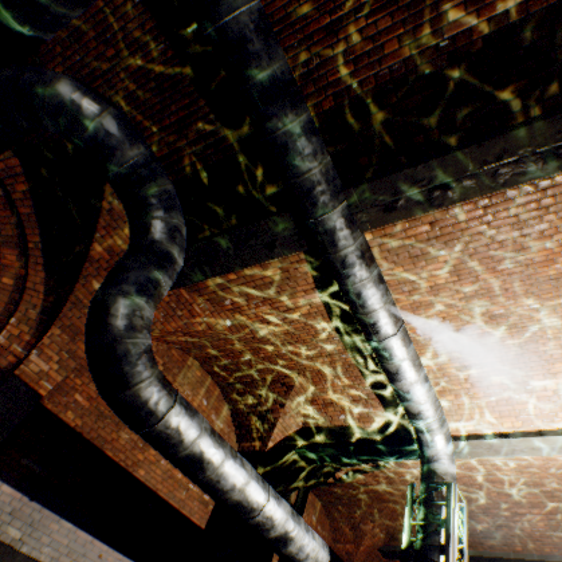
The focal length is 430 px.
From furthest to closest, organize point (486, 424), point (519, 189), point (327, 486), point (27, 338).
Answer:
point (327, 486) → point (486, 424) → point (27, 338) → point (519, 189)

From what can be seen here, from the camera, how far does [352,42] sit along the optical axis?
454 centimetres

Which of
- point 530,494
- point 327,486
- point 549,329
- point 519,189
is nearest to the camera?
point 519,189

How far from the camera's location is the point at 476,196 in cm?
456

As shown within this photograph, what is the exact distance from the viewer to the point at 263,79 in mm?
4404

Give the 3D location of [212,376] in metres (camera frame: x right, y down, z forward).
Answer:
(-1.39, 2.03, 8.90)

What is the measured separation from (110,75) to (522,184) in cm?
485

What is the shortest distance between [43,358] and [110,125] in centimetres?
324

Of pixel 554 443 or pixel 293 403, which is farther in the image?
pixel 293 403

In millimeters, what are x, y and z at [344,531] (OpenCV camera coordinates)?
(1754, 6993, 10974)

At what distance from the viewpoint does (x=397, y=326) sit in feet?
19.2

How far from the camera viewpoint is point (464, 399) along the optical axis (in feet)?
22.5

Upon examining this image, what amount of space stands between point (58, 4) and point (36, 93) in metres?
0.83

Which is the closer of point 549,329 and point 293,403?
point 549,329

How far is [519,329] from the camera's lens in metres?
5.90

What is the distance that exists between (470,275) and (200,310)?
13.9ft

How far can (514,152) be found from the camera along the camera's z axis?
420cm

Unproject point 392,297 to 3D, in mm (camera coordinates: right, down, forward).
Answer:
(1658, 269, 6210)

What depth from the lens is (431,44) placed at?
427 centimetres

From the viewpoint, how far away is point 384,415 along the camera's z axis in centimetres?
769

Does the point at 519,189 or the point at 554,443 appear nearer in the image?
the point at 519,189

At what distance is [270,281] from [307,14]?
10.7 feet

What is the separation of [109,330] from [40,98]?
8.16 ft
